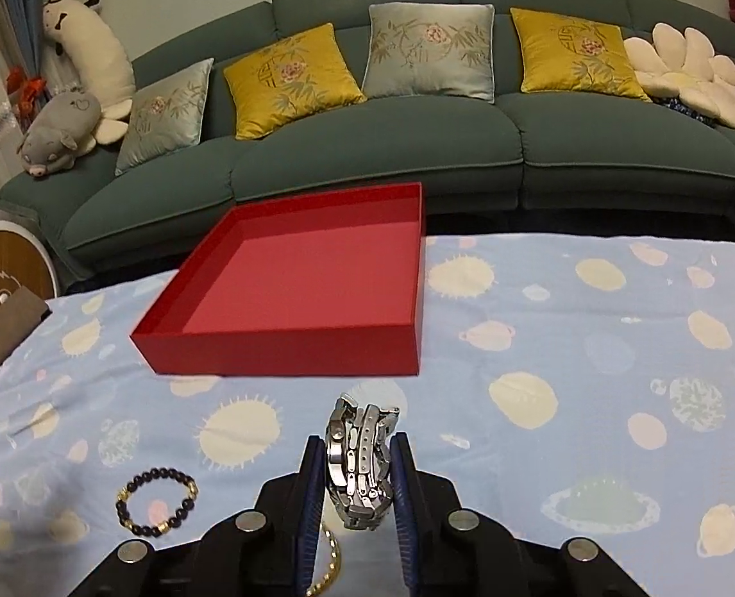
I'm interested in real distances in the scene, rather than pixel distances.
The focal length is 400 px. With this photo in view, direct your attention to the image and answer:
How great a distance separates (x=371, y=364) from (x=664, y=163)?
0.943m

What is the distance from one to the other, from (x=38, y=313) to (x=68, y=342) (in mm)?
184

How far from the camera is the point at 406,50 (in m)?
1.069

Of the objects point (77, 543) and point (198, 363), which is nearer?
point (77, 543)

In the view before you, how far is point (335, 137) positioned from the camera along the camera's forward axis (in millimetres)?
925

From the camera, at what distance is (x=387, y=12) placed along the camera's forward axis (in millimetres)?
1096

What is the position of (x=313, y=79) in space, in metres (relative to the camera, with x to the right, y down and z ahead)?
(-0.164, -0.709, 1.121)

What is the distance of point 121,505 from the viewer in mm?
216

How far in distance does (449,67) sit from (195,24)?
3.757ft

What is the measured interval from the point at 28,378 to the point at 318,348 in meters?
0.422

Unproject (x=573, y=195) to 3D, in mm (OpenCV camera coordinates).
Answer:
(506, -265, 862)

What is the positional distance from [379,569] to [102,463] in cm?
24.1

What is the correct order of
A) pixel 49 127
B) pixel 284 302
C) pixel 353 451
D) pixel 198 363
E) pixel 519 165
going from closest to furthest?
pixel 353 451
pixel 198 363
pixel 284 302
pixel 519 165
pixel 49 127

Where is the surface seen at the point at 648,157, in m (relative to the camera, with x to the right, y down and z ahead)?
(0.678, -0.363, 0.735)

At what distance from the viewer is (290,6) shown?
4.008 feet

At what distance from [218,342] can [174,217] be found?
2.779ft

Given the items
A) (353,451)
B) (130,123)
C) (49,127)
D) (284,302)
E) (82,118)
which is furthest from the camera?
(130,123)

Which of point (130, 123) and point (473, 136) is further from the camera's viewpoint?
point (130, 123)

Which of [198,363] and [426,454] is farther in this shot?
[198,363]

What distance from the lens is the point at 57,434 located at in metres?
0.283

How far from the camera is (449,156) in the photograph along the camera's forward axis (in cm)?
83.8

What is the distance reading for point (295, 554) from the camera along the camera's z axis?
67 mm

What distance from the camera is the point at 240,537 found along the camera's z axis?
6.6 cm
